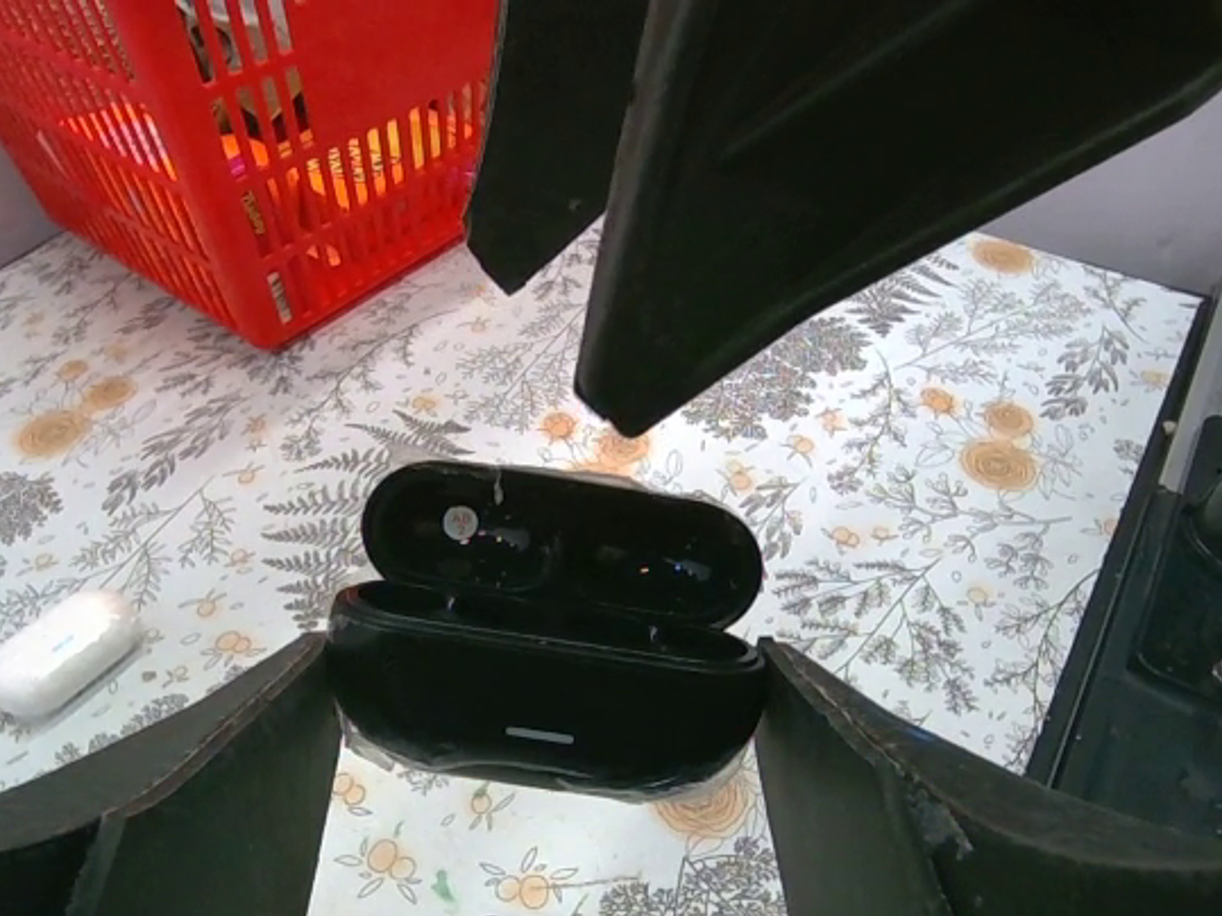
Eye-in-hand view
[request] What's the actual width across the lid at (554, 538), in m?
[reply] 0.021 meters.
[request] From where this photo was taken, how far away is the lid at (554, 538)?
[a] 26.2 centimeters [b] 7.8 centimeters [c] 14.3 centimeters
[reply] [c] 14.3 centimeters
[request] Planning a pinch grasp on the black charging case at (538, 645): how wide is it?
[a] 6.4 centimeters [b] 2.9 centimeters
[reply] [a] 6.4 centimeters
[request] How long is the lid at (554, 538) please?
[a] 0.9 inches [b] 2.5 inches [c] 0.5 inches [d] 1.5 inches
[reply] [b] 2.5 inches
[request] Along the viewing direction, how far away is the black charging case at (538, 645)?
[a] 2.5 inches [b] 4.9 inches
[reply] [b] 4.9 inches
